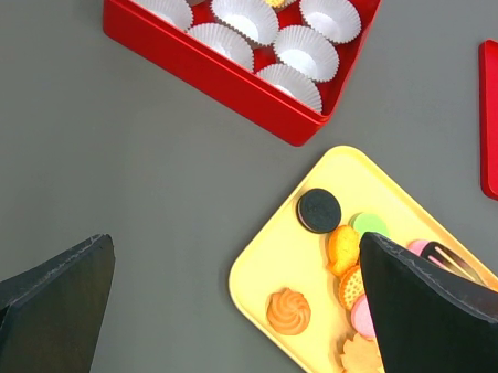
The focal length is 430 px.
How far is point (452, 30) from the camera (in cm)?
60.6
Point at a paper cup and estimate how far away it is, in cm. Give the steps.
Position in the image: (302, 49)
Endpoints: (278, 35), (336, 68)
Span in pixels = √((336 - 278)² + (68 - 35)²) = 67 px
True span ≈ 7.5 cm
Depth = focal length × true span / span in pixels = 430 × 7.5 / 67 = 48.1 cm
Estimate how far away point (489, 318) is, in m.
0.07
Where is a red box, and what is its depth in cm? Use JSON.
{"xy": [130, 24], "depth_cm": 40.9}
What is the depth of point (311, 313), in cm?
40.2
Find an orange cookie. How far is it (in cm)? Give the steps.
Position in the image: (343, 242)
Endpoints: (343, 225), (343, 275)
Span in pixels = 275 - 225 = 50 px
True span ≈ 4.8 cm
Depth = focal length × true span / span in pixels = 430 × 4.8 / 50 = 41.3 cm
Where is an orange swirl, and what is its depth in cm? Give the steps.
Position in the image: (287, 309)
Endpoints: (283, 334), (295, 291)
Span in pixels = √((295 - 283)² + (334 - 291)²) = 45 px
True span ≈ 3.9 cm
Depth = focal length × true span / span in pixels = 430 × 3.9 / 45 = 37.3 cm
